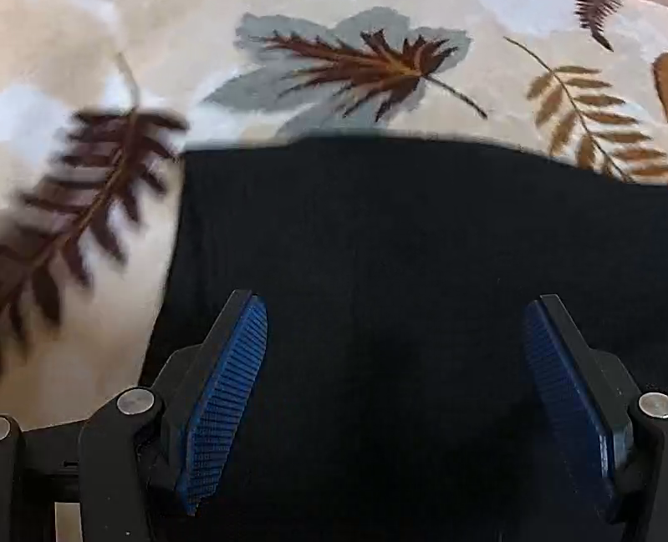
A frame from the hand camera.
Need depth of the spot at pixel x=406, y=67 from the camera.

I'd estimate 274 mm.

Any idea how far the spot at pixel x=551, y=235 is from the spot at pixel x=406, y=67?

Around 135 mm, point to point.

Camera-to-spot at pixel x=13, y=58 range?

Depth: 175 mm.

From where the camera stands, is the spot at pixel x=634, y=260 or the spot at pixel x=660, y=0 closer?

The spot at pixel x=634, y=260 is closest.

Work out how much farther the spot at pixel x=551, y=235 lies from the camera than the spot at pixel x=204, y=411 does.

Close to 116 mm.

